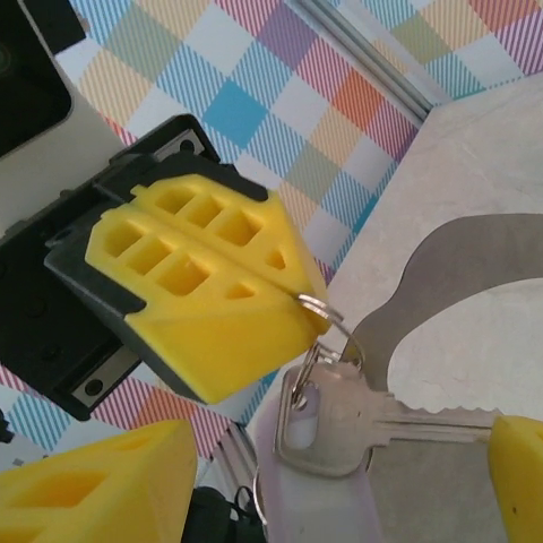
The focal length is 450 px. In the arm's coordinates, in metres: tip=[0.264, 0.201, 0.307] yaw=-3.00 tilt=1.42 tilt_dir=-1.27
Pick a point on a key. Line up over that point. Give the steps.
Key: at (336, 436)
Where the gripper would land: (347, 444)
Gap right in the image ≈ -0.003 m
Gap up in the image ≈ 0.002 m
Image right, in the arm's axes = (cos(yaw), sin(yaw)) = (cos(-3.00), sin(-3.00)) = (-0.990, -0.141)
Image up, in the arm's axes = (-sin(yaw), cos(yaw)) = (0.141, -0.990)
Move = gap right × image right + gap up × image up = -0.003 × (-0.990, -0.141) + 0.002 × (0.141, -0.990) = (0.003, -0.002) m
Goal = tip + move = (0.264, 0.201) + (0.003, -0.002) = (0.267, 0.199) m
Distance to move = √(0.003² + (-0.002)²) = 0.004 m
Lined up to begin with (within 0.02 m)? 0.004 < 0.02, so yes
